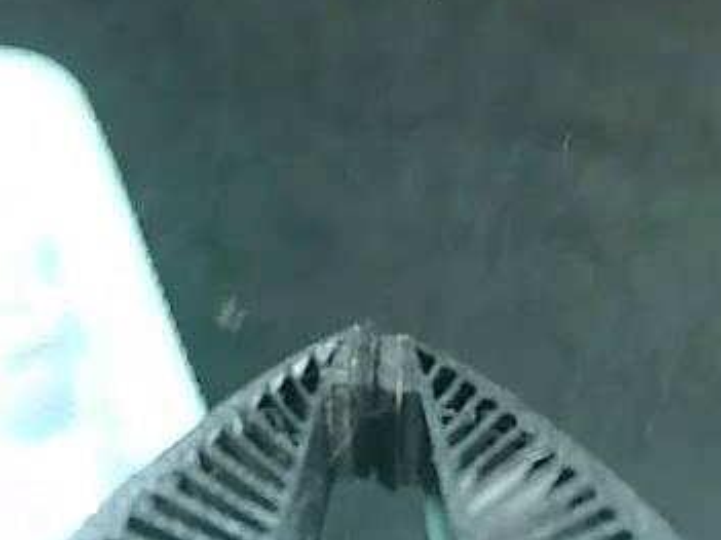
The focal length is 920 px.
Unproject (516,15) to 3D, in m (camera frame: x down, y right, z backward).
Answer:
(-0.074, 0.045, -0.263)

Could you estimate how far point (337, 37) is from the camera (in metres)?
0.260

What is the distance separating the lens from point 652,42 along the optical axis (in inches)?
10.39

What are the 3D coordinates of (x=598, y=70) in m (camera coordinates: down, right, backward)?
(-0.058, 0.069, -0.261)

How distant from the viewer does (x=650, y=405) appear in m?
0.242

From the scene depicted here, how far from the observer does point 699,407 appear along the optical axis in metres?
0.242

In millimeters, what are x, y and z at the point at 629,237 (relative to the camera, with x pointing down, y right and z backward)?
(-9, 74, -250)

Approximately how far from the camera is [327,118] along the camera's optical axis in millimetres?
254

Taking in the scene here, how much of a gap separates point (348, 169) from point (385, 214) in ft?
0.053

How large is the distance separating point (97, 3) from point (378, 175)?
91 mm

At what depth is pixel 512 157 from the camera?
0.253 meters

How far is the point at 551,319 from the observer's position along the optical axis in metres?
0.245

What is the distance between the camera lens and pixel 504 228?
24.8cm

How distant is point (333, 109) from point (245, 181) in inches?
1.23

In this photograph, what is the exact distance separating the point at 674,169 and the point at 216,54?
132mm

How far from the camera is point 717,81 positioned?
26.3cm

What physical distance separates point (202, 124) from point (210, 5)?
3.6 cm

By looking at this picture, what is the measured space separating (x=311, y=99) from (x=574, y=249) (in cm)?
8.3
